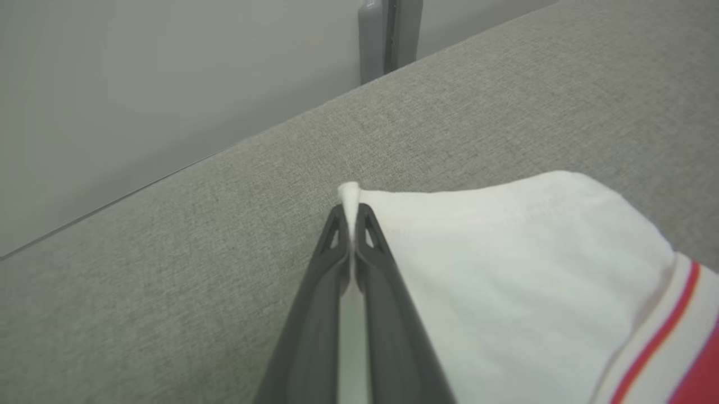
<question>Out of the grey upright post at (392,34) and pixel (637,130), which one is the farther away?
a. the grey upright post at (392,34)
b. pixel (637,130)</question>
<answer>a.</answer>
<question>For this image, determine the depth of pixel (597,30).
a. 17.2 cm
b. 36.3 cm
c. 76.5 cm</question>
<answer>a.</answer>
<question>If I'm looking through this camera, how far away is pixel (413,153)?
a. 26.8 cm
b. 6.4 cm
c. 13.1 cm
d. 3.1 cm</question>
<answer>c.</answer>
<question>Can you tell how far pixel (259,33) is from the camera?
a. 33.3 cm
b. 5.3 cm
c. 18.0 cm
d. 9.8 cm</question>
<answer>a.</answer>
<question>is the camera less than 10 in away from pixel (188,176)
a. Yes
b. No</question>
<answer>a.</answer>
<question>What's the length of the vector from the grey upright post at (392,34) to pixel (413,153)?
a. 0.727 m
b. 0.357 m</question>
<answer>b.</answer>
